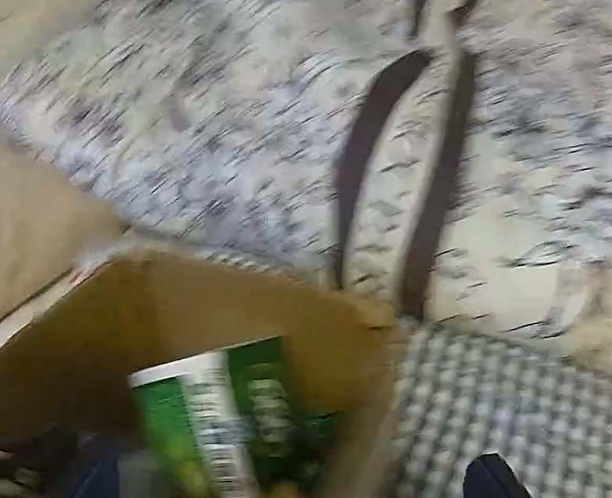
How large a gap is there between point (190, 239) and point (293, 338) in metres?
0.331

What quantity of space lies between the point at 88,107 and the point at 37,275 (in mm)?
244

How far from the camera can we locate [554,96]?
0.493 m

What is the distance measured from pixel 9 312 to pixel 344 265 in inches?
16.35

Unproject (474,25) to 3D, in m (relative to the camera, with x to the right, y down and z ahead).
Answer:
(0.245, -0.337, 0.628)

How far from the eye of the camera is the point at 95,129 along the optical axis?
0.599 m

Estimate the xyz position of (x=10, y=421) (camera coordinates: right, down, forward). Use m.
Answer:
(-0.193, 0.106, 0.256)

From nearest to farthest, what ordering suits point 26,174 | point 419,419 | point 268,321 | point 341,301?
point 341,301 → point 268,321 → point 419,419 → point 26,174

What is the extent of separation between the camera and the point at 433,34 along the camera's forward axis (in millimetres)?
629

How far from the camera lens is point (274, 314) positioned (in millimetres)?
295

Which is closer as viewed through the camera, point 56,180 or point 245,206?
point 245,206

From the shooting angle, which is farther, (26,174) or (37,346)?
(26,174)

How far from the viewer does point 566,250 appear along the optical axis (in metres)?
0.393

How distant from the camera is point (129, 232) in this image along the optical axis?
0.651m

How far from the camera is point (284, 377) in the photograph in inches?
11.89

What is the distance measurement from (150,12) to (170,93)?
254 mm

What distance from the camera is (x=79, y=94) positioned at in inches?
24.57

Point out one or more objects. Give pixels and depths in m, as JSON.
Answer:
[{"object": "checked sheet", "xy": [567, 424], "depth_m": 0.344}]
